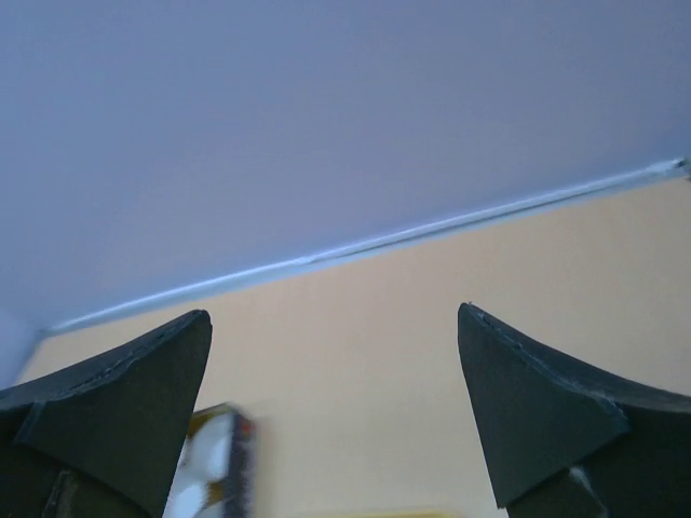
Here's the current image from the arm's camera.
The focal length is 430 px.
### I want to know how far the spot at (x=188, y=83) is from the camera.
Approximately 48.2 cm.

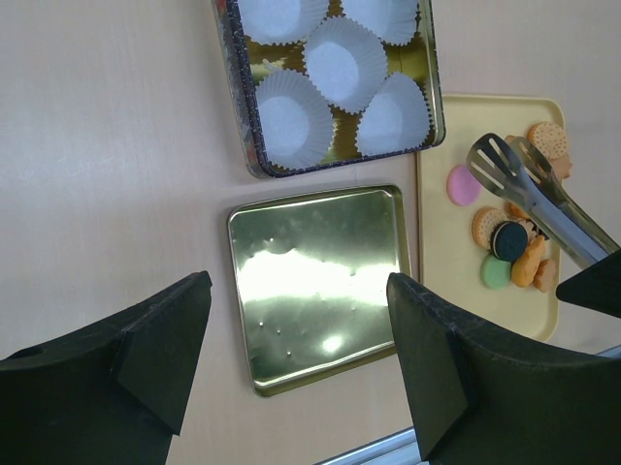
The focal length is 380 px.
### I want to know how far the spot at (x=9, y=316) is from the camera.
Approximately 26.5 cm.

